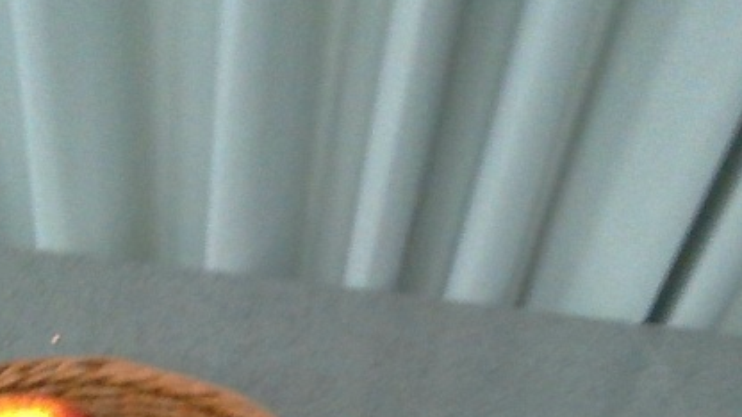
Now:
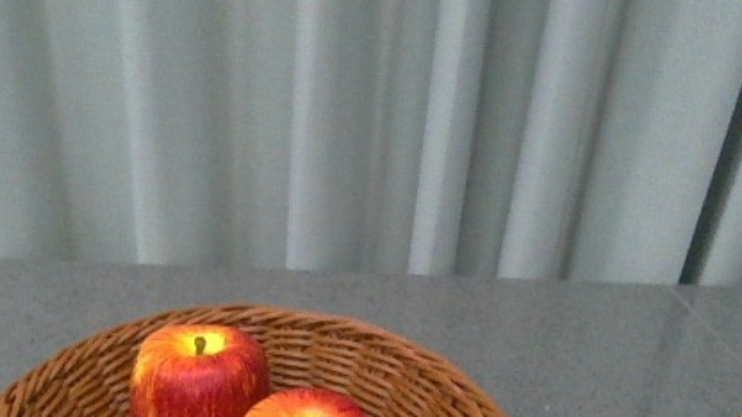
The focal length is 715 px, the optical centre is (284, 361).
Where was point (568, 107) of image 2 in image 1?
[539, 118]
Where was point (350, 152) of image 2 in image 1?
[285, 144]
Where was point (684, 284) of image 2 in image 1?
[651, 324]
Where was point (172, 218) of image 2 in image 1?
[76, 201]
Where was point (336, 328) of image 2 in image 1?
[206, 403]
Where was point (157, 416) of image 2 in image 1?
out of view
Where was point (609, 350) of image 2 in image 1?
[548, 411]
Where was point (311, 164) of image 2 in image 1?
[236, 156]
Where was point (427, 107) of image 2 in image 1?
[376, 101]
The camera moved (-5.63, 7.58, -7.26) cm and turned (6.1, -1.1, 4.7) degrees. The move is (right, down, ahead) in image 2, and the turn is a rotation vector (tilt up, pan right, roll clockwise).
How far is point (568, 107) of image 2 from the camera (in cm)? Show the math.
Same point in image 1: (539, 118)
Lens distortion: small
Without the rotation = (539, 118) rotated by (-6.1, 1.1, -4.7) degrees = (529, 179)
Shift in y = 179 - 107 = 72 px
Pixels from centre = 179 - 361 = -182 px
Depth = (focal length * move down - pixels from centre * move ahead) / shift = (715 * 7.58 - (-182) * (-7.26)) / 72 = (5419.7 - 1321.32) / 72 = 4098.38 / 72 = 56.9 cm
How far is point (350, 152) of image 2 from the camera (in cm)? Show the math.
Same point in image 1: (285, 144)
Lens distortion: small
Without the rotation = (285, 144) rotated by (-6.1, 1.1, -4.7) degrees = (284, 225)
Shift in y = 225 - 152 = 73 px
Pixels from centre = 225 - 361 = -136 px
Depth = (focal length * move down - pixels from centre * move ahead) / shift = (715 * 7.58 - (-136) * (-7.26)) / 73 = (5419.7 - 987.36) / 73 = 4432.34 / 73 = 60.7 cm
